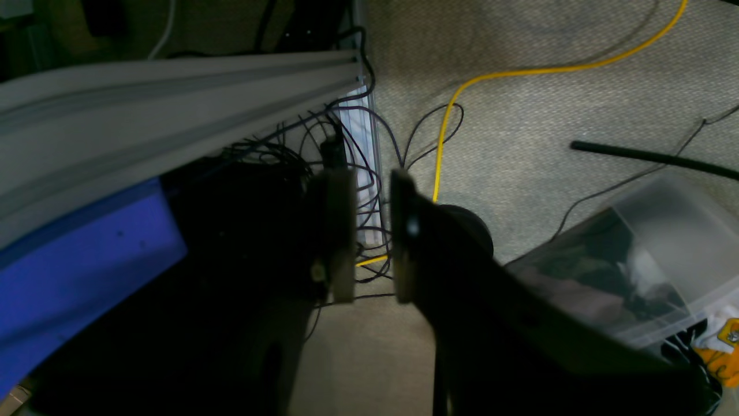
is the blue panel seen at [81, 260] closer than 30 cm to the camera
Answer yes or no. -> yes
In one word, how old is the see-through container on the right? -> Unknown
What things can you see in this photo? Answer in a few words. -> Gripper jaws, yellow cable, black wires, clear plastic bin, blue panel, black rod.
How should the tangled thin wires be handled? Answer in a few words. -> Gently, without pulling or snagging them.
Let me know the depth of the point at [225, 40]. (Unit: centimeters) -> 58.6 cm or so.
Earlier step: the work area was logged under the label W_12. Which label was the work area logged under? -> The work area was logged under the label W_12.
